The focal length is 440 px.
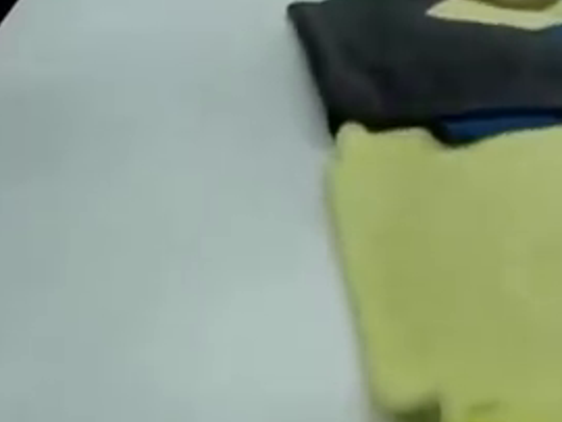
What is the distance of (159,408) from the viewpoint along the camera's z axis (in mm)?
181

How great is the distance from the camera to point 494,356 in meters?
0.169

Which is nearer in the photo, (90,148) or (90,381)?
(90,381)

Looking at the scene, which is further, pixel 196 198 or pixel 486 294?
pixel 196 198

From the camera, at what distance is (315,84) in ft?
0.915

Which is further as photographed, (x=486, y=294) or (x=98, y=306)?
(x=98, y=306)

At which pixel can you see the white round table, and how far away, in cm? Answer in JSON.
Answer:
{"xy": [119, 213], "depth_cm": 24.1}

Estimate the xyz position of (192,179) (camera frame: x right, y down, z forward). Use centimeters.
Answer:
(-5.1, -1.7, 24.7)

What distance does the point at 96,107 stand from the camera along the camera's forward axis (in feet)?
0.977

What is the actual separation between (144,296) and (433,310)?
0.140 m

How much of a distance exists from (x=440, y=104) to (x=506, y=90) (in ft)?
0.168

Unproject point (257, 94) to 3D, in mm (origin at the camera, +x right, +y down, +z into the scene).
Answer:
(-18, -73, 279)

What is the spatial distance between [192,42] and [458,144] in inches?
8.47

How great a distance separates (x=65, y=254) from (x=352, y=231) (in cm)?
16.3

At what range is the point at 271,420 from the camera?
0.172m

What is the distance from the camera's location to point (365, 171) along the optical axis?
233 mm

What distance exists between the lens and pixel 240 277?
0.210 m

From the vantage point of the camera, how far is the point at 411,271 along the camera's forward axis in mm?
199
